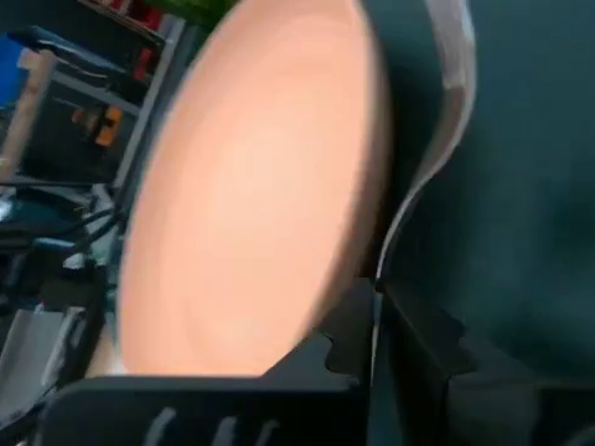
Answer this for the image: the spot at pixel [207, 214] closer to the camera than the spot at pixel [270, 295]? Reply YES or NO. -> NO
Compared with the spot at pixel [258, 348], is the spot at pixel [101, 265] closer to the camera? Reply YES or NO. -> NO
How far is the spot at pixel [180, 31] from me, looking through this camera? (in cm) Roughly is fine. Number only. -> 43
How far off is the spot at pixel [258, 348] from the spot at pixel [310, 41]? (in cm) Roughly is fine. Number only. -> 15
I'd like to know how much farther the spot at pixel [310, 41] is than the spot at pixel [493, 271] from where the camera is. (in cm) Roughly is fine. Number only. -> 9
